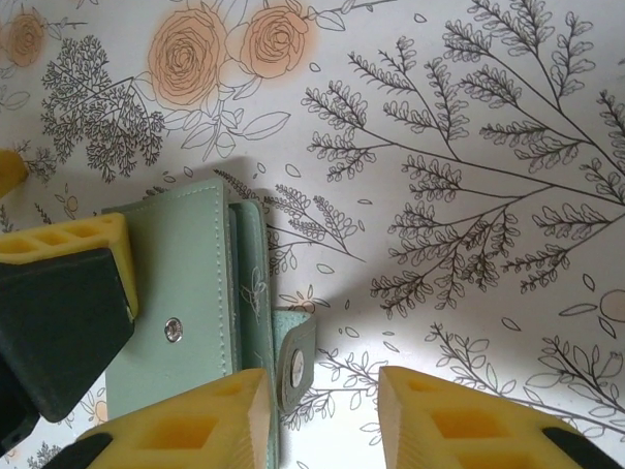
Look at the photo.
depth to the spot at x=439, y=87: 4.9 inches.
depth to the spot at x=174, y=182: 6.6 inches.
depth to the spot at x=286, y=186: 5.8 inches.
depth to the spot at x=152, y=425: 2.7 inches.
depth to the spot at x=342, y=443: 5.6 inches.
depth to the spot at x=586, y=143: 4.3 inches.
distance between the spot at x=439, y=87 and the spot at x=342, y=443: 4.9 inches.
